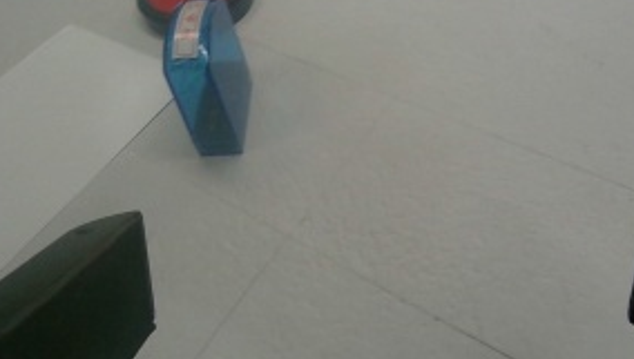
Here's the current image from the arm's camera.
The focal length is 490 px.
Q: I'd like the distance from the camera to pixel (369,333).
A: 17.7 centimeters
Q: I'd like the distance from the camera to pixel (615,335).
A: 16.4 centimeters
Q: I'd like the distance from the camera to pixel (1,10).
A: 33.1 centimeters
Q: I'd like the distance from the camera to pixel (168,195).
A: 22.7 centimeters
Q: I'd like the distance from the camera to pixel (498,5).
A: 27.5 centimeters
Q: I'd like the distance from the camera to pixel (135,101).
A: 26.5 centimeters
